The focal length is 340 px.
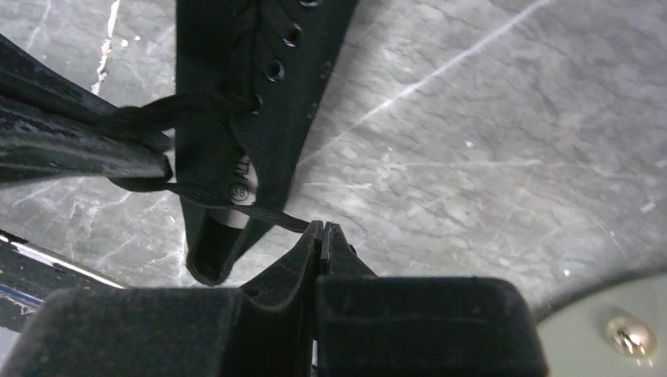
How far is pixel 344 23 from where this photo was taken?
147 mm

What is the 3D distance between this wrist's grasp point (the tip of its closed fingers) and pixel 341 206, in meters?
0.088

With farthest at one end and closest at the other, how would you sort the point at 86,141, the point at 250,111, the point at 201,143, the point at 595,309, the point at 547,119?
the point at 595,309 > the point at 547,119 > the point at 201,143 > the point at 250,111 > the point at 86,141

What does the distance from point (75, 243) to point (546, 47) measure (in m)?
0.355

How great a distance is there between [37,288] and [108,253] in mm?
92

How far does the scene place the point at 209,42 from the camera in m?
0.156

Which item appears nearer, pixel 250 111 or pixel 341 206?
pixel 250 111

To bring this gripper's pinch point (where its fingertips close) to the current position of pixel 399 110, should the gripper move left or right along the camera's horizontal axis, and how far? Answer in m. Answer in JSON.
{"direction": "right", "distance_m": 0.041}

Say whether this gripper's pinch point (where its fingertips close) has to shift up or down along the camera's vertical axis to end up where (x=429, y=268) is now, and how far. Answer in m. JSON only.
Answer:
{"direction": "down", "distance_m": 0.043}

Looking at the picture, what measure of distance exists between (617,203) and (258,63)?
9.37 inches

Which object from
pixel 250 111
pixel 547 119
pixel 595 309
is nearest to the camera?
pixel 250 111

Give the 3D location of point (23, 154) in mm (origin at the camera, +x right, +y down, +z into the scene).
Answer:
(-84, -9, 89)

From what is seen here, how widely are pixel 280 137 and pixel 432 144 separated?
10.2 cm

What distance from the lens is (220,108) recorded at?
0.144 metres

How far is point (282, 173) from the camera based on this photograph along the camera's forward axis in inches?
6.52

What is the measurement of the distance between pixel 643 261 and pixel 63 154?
1.097ft

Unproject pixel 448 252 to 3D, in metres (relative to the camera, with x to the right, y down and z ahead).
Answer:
(0.080, 0.048, 0.249)

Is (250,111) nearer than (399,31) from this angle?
Yes

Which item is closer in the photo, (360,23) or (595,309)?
(360,23)

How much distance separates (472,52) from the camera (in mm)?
183

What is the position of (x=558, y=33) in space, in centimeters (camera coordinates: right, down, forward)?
(11.4, -8.0, 17.6)

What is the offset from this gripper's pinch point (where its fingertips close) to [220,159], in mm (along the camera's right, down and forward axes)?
(-56, -33, 28)

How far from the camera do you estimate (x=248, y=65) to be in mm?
143

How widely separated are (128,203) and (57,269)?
10.9 centimetres

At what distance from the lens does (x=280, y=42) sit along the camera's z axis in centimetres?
14.0

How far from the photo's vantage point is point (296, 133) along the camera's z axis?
0.519 ft

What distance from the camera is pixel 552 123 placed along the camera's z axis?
198mm
